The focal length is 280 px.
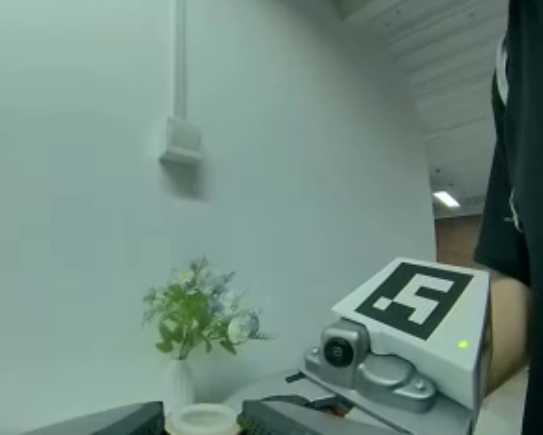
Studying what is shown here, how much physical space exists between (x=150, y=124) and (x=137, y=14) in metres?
0.343

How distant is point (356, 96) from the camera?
4.545 ft

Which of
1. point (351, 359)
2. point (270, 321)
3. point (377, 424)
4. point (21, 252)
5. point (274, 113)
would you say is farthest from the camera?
point (274, 113)

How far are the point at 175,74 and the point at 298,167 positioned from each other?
469 mm

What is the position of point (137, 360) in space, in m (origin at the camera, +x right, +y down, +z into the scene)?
(-0.264, 0.289, 0.478)

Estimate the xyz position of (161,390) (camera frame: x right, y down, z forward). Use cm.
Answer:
(-22.3, 36.9, 49.7)

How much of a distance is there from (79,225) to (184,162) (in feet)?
0.900

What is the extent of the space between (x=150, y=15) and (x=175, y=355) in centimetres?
86.3

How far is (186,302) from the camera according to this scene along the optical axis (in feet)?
1.481

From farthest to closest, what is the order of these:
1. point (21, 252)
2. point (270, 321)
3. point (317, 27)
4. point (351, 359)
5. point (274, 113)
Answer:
1. point (317, 27)
2. point (274, 113)
3. point (270, 321)
4. point (21, 252)
5. point (351, 359)

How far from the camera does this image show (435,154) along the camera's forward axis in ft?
11.691

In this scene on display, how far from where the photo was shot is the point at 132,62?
0.601 metres

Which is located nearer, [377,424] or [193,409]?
[193,409]

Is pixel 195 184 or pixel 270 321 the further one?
pixel 270 321

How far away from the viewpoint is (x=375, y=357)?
149mm

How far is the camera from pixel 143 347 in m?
0.492

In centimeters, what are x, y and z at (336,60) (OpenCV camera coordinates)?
(32.3, -73.9, 132.1)

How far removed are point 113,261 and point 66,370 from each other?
0.763ft

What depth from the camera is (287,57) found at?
3.423ft

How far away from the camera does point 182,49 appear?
71.0 cm

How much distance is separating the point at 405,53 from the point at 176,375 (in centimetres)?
256.5

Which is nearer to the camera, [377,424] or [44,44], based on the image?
[377,424]

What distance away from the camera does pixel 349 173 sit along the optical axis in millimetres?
1172
